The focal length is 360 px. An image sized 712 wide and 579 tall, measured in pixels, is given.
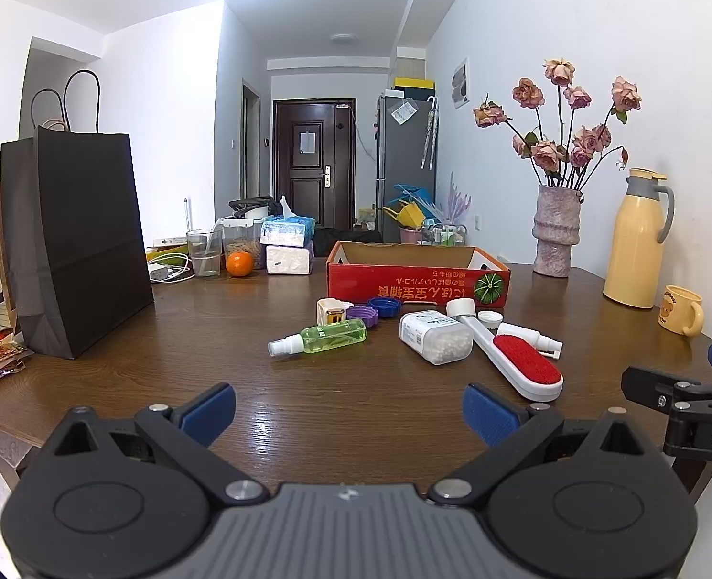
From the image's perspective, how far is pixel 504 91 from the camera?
160.2 centimetres

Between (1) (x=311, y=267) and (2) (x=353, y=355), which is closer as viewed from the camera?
(2) (x=353, y=355)

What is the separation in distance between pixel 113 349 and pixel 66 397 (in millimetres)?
130

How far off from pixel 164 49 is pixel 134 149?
1000 mm

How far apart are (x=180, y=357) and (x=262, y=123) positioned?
4502 mm

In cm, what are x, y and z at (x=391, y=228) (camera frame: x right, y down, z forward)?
(34.3, -58.4, 340.1)

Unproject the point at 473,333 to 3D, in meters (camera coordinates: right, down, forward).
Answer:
(0.162, 0.061, 0.472)

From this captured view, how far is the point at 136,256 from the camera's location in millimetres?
557

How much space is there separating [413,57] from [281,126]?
2.132m

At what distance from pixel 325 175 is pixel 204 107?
244.2cm

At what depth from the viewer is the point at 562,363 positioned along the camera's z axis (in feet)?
1.375

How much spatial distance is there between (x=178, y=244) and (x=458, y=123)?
236.2 centimetres

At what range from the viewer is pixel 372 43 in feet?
11.770

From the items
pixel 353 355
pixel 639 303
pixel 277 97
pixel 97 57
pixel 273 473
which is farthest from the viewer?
pixel 277 97

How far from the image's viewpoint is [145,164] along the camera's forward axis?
2689 mm

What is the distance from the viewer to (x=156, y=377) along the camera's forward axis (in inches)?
14.51

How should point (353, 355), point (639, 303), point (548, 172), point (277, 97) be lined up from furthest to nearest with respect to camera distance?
point (277, 97) → point (548, 172) → point (639, 303) → point (353, 355)

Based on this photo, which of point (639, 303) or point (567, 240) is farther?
point (567, 240)

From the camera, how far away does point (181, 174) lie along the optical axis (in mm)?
2745

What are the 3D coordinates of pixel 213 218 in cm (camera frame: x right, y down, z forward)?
(-123.0, -61.7, 288.2)

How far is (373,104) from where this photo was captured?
453.0 cm

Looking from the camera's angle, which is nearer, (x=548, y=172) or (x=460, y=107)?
(x=548, y=172)

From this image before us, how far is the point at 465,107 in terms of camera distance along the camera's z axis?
227.4cm
